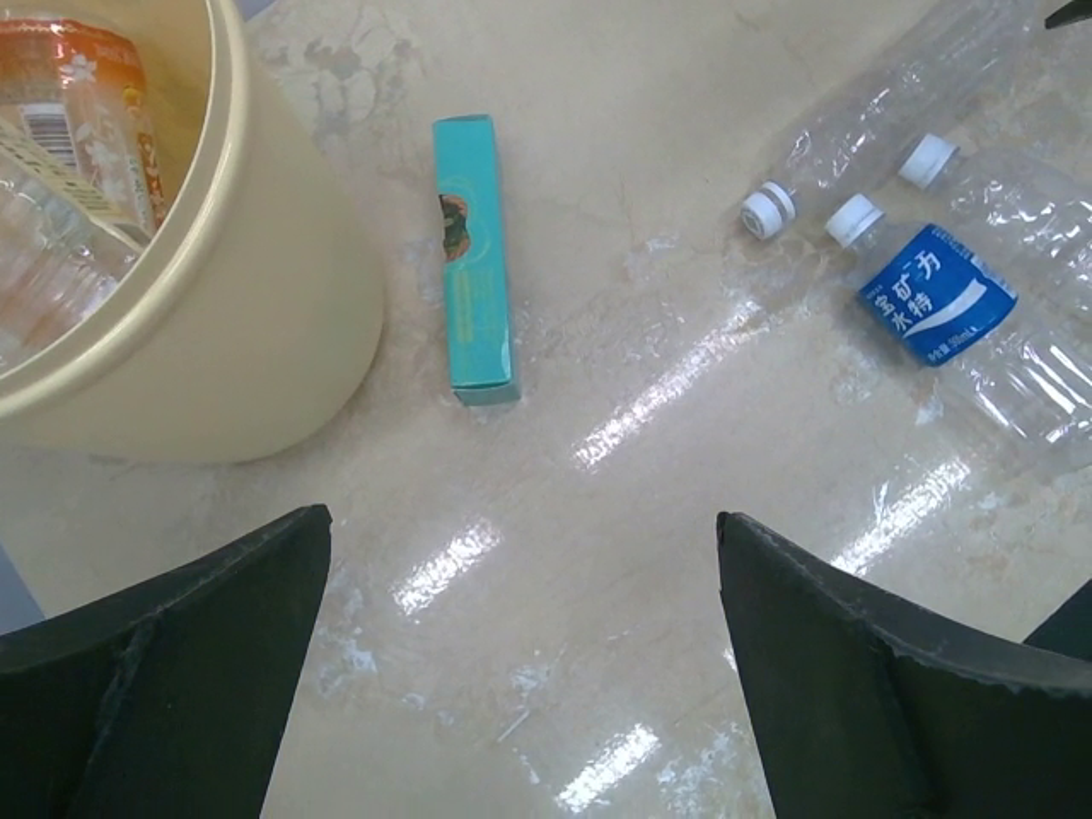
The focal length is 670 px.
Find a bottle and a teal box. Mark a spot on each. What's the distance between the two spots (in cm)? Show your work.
Bottle: pixel (1017, 379), depth ≈ 43.1 cm
Teal box: pixel (468, 174), depth ≈ 43.5 cm
Offset in the image plane ≈ 38.4 cm
Depth offset = 43.5 - 43.1 = 0.4 cm
Distance = sqrt(offset in the image plane^2 + depth offset^2) = sqrt(38.4^2 + 0.4^2) = 38.4 cm
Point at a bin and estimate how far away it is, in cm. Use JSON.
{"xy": [236, 336], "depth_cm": 28.5}
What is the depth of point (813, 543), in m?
0.427
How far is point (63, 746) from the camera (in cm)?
6.8
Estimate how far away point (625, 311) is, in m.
0.462
